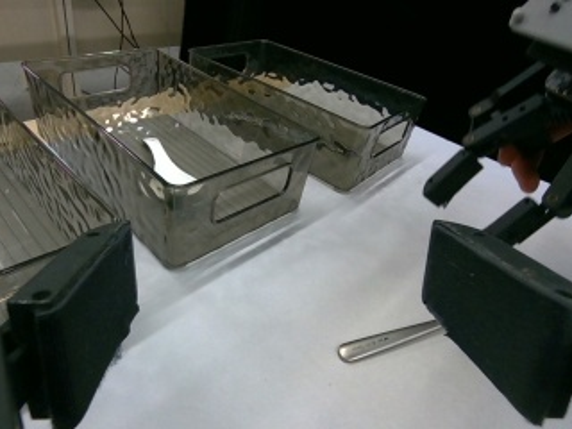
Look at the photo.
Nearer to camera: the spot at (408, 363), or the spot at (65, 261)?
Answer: The spot at (65, 261).
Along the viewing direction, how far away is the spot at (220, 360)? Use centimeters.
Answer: 23.5 centimetres.
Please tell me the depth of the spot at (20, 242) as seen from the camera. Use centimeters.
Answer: 26.9 centimetres.
